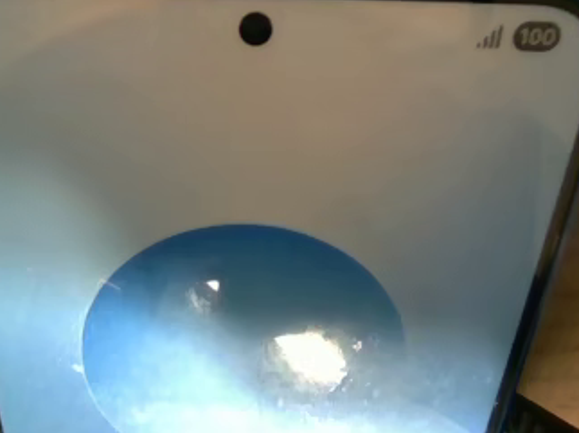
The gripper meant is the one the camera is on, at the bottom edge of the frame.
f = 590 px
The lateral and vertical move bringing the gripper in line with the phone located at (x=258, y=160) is 0.4cm to the right and 4.8cm up.
